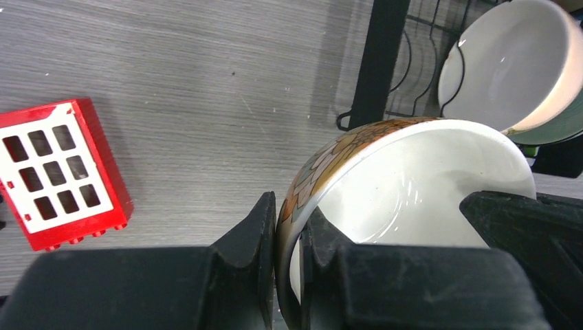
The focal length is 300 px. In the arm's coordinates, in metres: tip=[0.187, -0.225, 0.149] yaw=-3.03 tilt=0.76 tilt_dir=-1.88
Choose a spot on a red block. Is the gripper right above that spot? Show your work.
Red block: pixel (63, 190)
Going straight down, the gripper lands at: (235, 160)
Error right in the picture ≈ -0.127 m
Error up in the picture ≈ -0.010 m
Picture right, in the arm's axes = (cos(yaw), sin(yaw)) = (cos(-3.03), sin(-3.03)) = (-0.994, -0.111)
Picture up, in the arm's axes = (-sin(yaw), cos(yaw)) = (0.111, -0.994)
Move = error right × picture right + error up × picture up = -0.127 × (-0.994, -0.111) + (-0.010) × (0.111, -0.994) = (0.125, 0.024) m
Goal = tip + move = (0.187, -0.225) + (0.125, 0.024) = (0.312, -0.201) m
Distance to move = √(0.125² + 0.024²) = 0.127 m
Lined up (within 0.02 m)? 0.127 ≥ 0.02, so no
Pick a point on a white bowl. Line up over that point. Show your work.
White bowl: pixel (519, 67)
Going straight down, the gripper lands at: (235, 160)
Error right in the picture ≈ 0.224 m
Error up in the picture ≈ 0.082 m
Picture right, in the arm's axes = (cos(yaw), sin(yaw)) = (cos(-3.03), sin(-3.03)) = (-0.994, -0.111)
Picture up, in the arm's axes = (-sin(yaw), cos(yaw)) = (0.111, -0.994)
Move = error right × picture right + error up × picture up = 0.224 × (-0.994, -0.111) + 0.082 × (0.111, -0.994) = (-0.214, -0.106) m
Goal = tip + move = (0.187, -0.225) + (-0.214, -0.106) = (-0.027, -0.331) m
Distance to move = √((-0.214)² + (-0.106)²) = 0.239 m
Lined up before moving (within 0.02 m)? 0.239 ≥ 0.02, so no
